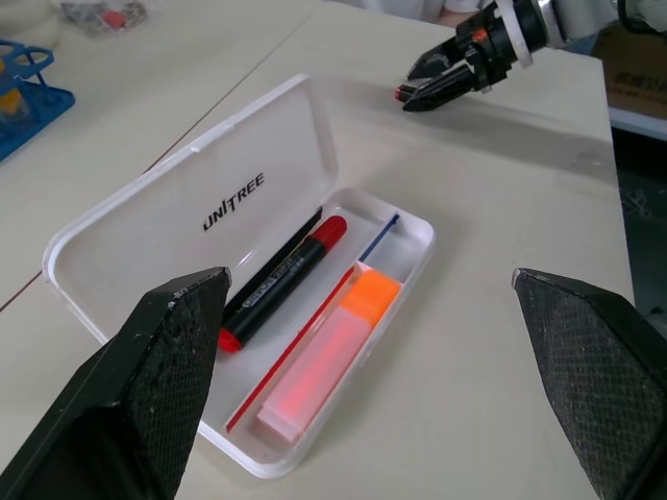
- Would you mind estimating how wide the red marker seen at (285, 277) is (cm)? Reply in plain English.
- The breadth of the red marker seen at (285, 277) is about 1.7 cm.
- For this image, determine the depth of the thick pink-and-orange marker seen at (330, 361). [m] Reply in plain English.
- Looking through the camera, the thick pink-and-orange marker seen at (330, 361) is about 0.235 m away.
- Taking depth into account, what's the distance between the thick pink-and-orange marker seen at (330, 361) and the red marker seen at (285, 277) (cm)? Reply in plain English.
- Straight-line distance, the thick pink-and-orange marker seen at (330, 361) to the red marker seen at (285, 277): 6.1 cm.
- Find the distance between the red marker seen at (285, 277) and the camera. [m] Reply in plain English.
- Looking through the camera, the red marker seen at (285, 277) is about 0.262 m away.
